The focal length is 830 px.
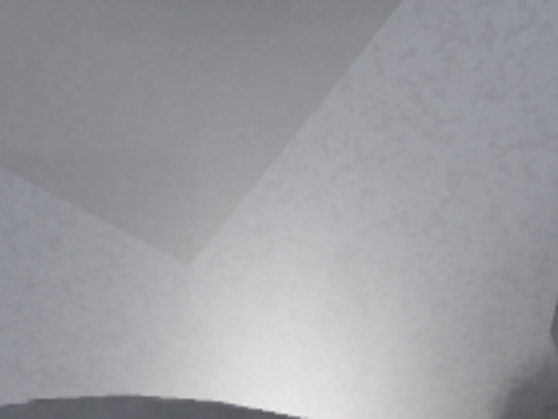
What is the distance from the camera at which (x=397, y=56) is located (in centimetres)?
21.1

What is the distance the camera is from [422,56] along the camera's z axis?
21.1 cm

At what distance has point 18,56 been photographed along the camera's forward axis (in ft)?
0.658

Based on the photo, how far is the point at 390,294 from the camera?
257 mm

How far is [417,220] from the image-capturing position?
241 millimetres

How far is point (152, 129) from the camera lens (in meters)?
0.213

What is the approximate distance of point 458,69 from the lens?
0.699 feet
